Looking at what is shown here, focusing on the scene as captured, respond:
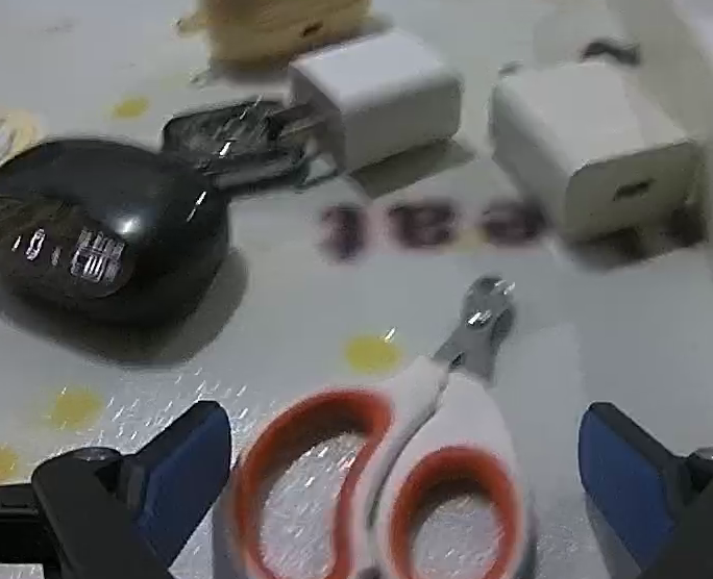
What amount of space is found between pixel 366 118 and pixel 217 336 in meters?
0.077

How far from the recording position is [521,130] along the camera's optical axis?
0.689 feet

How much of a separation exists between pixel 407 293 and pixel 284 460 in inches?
2.24

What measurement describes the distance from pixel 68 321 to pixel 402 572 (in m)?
0.112

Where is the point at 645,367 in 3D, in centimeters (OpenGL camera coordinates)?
(6.8, -1.9, -17.5)

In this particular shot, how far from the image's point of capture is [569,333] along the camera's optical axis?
0.184m

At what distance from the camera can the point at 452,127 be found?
0.776 feet

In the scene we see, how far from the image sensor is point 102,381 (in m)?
0.183

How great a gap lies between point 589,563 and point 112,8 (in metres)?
0.312

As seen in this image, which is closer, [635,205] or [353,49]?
[635,205]

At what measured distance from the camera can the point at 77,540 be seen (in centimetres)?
7.6

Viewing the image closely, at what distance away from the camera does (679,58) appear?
0.690 ft

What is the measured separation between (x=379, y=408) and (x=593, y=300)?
66 millimetres

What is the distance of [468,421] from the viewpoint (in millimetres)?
160

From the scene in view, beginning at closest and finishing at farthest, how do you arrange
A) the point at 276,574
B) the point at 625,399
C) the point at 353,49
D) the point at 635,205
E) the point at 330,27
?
the point at 276,574
the point at 625,399
the point at 635,205
the point at 353,49
the point at 330,27

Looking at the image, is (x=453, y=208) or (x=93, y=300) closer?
(x=93, y=300)

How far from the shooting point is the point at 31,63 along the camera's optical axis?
0.304 metres

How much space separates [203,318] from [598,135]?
0.374ft

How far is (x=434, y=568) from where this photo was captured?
0.145 m

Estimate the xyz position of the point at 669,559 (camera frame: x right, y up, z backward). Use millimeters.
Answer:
(31, -28, -71)

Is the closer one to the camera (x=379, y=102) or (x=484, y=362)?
(x=484, y=362)

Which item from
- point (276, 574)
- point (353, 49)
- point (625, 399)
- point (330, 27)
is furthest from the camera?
point (330, 27)

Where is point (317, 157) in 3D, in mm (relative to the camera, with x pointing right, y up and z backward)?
(-12, 41, -240)
